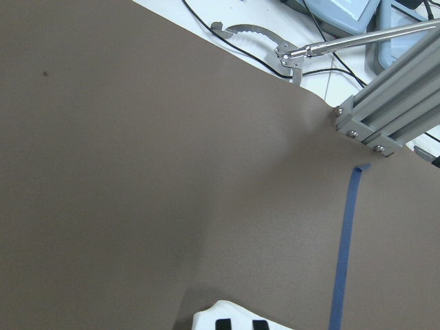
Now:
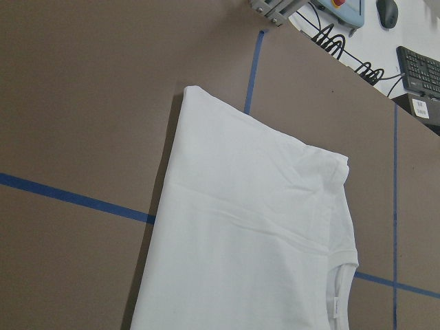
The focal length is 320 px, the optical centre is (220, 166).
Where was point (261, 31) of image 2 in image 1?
[357, 169]
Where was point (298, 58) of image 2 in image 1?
[427, 209]
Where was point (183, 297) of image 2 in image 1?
out of view
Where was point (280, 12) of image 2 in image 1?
[390, 136]
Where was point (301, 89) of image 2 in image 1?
out of view
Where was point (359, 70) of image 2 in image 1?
out of view
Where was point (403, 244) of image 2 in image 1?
out of view
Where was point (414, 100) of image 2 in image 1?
out of view
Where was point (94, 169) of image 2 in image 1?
out of view
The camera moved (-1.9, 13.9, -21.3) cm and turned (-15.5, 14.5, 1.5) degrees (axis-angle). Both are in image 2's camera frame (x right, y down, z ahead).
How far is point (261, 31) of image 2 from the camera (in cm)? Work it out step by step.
Match in image 1: (357, 169)
Lens distortion: small
Corrected for the turn = (357, 169) rotated by (15.5, -14.5, -1.5) degrees = (270, 81)
Shift in y = 81 - 31 = 50 px
Pixels from centre = 81 - 166 = -85 px
Depth = (focal length × move down - pixels from centre × move ahead) / shift = (320 × 13.9 - (-85) × (-21.3)) / 50 = (4448 - 1810.5) / 50 = 2637.5 / 50 = 52.8 cm
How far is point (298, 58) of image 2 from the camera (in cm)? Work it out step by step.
Match in image 1: (427, 209)
Lens distortion: small
Corrected for the turn = (427, 209) rotated by (15.5, -14.5, -1.5) degrees = (326, 118)
Shift in y = 118 - 58 = 60 px
Pixels from centre = 118 - 166 = -48 px
Depth = (focal length × move down - pixels from centre × move ahead) / shift = (320 × 13.9 - (-48) × (-21.3)) / 60 = (4448 - 1022.4) / 60 = 3425.6 / 60 = 57.1 cm
